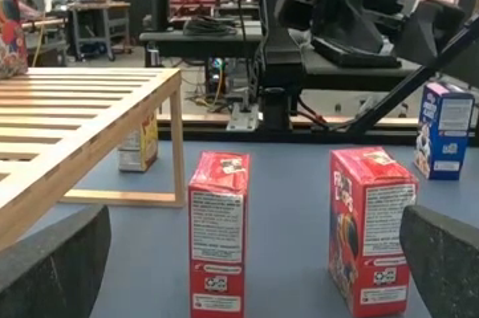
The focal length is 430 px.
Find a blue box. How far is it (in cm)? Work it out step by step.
Location: (446, 100)
Opposite edges: (435, 180), (450, 85)
Size in pixels = √((450 - 435)² + (180 - 85)²) = 96 px
Actual size ≈ 13.0 cm
Depth = focal length × actual size / size in pixels = 430 × 13.0 / 96 = 58.2 cm
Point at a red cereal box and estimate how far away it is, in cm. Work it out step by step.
Location: (222, 175)
Opposite edges: (189, 237), (245, 239)
Size in pixels = √((245 - 189)² + (239 - 237)²) = 56 px
Actual size ≈ 4.0 cm
Depth = focal length × actual size / size in pixels = 430 × 4.0 / 56 = 30.7 cm
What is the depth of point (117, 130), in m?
0.29
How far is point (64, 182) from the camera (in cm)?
21.8
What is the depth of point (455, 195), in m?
0.55
